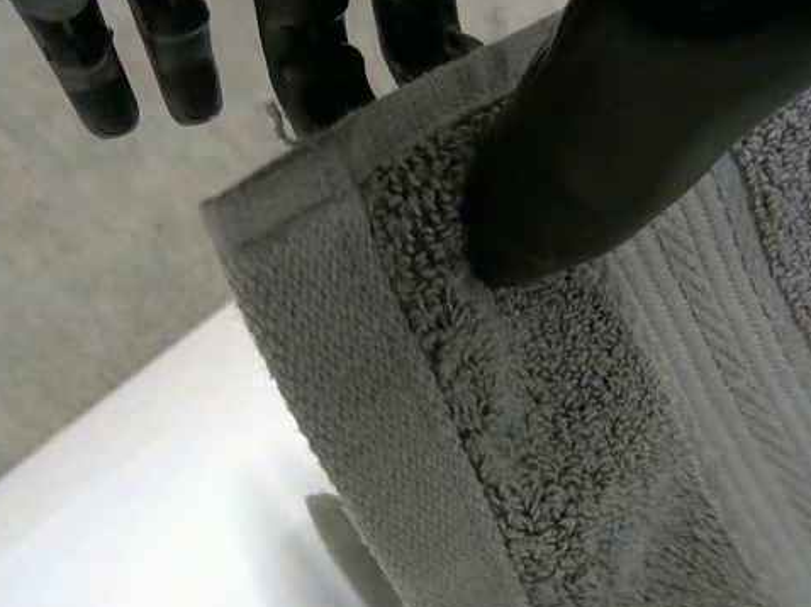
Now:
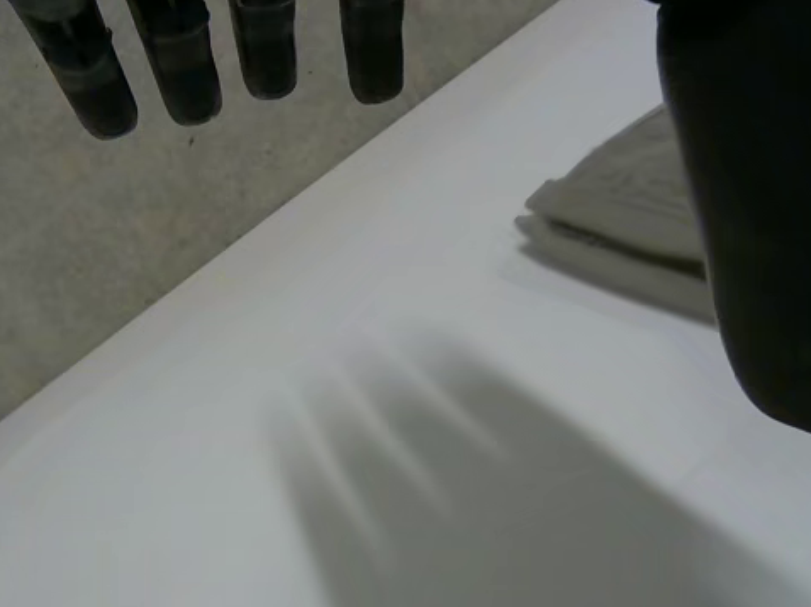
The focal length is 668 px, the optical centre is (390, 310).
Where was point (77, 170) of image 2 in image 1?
[41, 257]
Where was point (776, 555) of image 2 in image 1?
out of view
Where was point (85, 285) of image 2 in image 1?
[47, 372]
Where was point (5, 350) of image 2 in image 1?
out of view
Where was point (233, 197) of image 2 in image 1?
[200, 280]
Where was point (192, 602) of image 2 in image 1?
out of view
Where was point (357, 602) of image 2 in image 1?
out of view
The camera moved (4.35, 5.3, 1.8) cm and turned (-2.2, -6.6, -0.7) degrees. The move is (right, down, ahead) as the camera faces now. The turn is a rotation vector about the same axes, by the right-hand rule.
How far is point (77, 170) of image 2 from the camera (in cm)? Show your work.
Match in image 1: (41, 257)
Lens distortion: small
Without the rotation = (41, 257) rotated by (2.2, 6.6, 0.7) degrees = (133, 231)
Shift in y = 231 - 170 = 61 px
Pixels from centre = 231 - 310 = -79 px
Depth = (focal length · move down - pixels from centre · move ahead) / shift = (668 · 5.3 - (-79) · 1.8) / 61 = (3540.4 - (-142.2)) / 61 = 3682.6 / 61 = 60.4 cm
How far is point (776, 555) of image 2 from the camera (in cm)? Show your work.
Match in image 1: out of view, so can't triangulate
Depth by eye ≈ 14.6 cm
